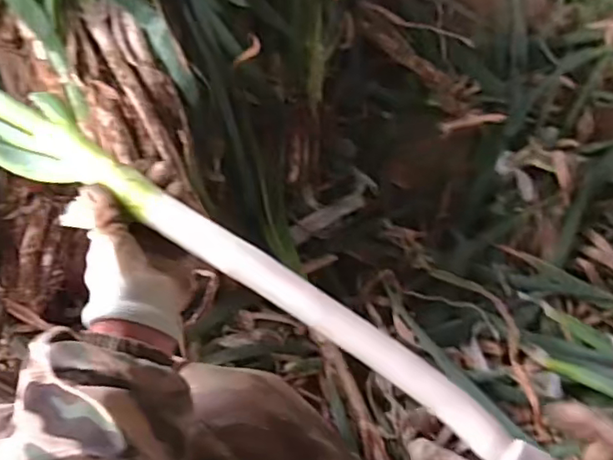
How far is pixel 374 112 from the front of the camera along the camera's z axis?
42.44 inches

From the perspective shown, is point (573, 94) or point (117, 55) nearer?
point (117, 55)

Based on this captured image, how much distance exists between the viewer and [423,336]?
2.675ft

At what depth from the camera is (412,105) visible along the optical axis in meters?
1.11

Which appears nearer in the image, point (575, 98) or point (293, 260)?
point (293, 260)

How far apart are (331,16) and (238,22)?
0.696 feet

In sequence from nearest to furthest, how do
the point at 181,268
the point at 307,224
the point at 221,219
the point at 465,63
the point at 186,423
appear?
the point at 186,423 < the point at 181,268 < the point at 221,219 < the point at 307,224 < the point at 465,63

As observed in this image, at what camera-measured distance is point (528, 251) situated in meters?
0.96

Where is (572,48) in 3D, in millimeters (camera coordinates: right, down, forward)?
(487, -335, 1187)

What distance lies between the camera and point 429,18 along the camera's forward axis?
47.09 inches

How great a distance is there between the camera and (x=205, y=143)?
32.19 inches

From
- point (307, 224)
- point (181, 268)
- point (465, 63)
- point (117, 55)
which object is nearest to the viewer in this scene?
point (181, 268)

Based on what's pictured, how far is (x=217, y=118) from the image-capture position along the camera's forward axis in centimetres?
82.4

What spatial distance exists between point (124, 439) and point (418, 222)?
76.0 cm

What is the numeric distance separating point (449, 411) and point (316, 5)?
0.84 m

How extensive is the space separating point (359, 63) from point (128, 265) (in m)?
0.82

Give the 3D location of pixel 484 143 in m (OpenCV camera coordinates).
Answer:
(0.300, -0.146, 1.064)

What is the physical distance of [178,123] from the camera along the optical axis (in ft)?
2.46

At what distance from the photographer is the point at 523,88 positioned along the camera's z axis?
43.36 inches

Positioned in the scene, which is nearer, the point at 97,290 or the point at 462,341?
the point at 97,290

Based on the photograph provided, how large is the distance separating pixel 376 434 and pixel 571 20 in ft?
3.00

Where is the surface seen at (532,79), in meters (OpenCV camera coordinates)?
(0.405, -0.271, 1.151)

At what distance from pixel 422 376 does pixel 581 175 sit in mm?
746
